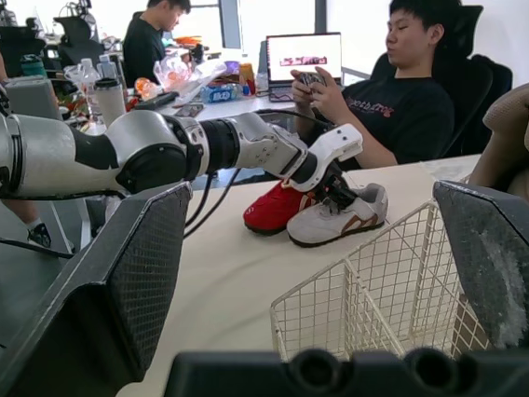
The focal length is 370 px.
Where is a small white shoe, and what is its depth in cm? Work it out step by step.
Position in the image: (318, 225)
Endpoints: (290, 238), (386, 201)
Size in pixels = sqrt((386 - 290)**2 + (238 - 201)**2) = 103 px
Real size ~ 15.5 cm
Distance from the camera = focal length * real size / size in pixels = 370 * 15.5 / 103 = 55.7 cm
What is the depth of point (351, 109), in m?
1.113
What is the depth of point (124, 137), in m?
0.333
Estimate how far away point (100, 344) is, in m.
0.062
